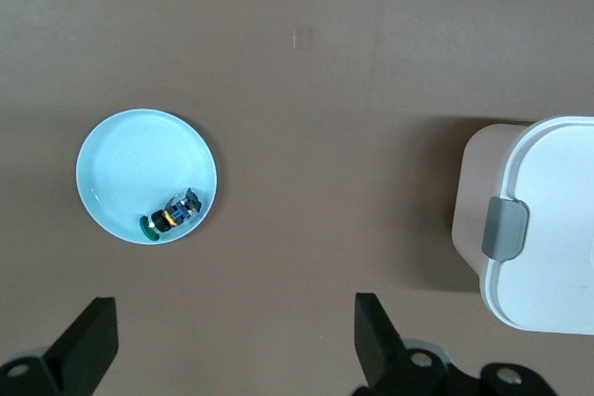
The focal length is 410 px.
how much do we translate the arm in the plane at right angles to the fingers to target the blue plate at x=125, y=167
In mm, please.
left 178 / up 6
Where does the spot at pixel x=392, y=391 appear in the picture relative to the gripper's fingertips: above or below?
below
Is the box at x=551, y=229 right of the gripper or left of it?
right
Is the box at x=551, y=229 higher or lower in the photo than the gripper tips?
higher
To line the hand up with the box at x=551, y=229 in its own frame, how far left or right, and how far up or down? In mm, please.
right 299 / down 38
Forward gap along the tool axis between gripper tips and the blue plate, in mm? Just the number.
384
